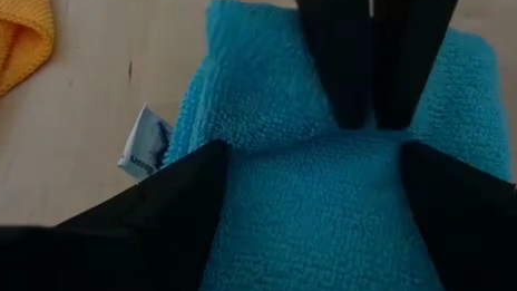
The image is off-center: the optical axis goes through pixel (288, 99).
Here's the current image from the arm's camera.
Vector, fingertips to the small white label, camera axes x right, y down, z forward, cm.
(-5.7, -0.5, 1.0)
